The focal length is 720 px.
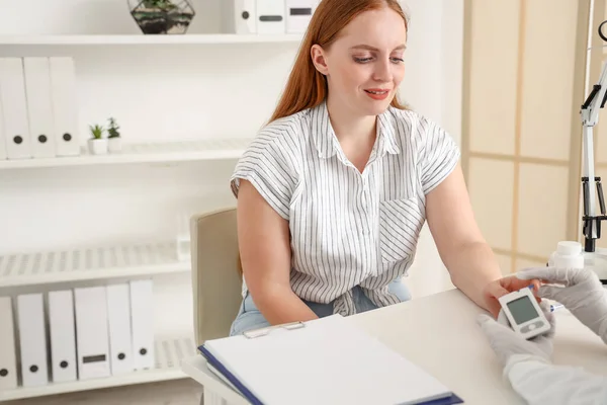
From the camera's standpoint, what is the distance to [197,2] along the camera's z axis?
8.39 ft

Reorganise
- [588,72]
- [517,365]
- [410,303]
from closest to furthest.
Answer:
[517,365] < [410,303] < [588,72]

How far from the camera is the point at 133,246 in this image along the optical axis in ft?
8.71

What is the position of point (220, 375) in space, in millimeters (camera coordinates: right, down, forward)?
(-111, 228, 949)

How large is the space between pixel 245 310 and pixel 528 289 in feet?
2.26

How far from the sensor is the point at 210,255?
1.70m

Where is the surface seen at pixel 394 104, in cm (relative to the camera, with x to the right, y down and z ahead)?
(22, -23, 173)

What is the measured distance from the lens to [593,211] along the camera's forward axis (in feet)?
4.62

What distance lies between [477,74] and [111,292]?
5.21 feet

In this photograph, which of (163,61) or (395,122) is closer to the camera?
(395,122)

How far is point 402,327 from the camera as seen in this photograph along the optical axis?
1.13 m

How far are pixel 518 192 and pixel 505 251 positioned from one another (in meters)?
0.24

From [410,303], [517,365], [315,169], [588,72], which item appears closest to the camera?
[517,365]

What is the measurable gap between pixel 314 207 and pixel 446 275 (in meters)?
1.66

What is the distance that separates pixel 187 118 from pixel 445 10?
1.12 metres

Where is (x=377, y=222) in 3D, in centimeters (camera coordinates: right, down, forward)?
(16, 4, 157)

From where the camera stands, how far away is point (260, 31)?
2426 millimetres

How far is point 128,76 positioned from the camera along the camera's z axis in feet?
8.36

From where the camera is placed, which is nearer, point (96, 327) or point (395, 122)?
point (395, 122)

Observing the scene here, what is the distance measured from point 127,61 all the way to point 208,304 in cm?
118

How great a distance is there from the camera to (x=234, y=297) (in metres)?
1.74

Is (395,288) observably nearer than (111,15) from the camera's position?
Yes

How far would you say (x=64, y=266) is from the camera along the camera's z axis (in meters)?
2.42
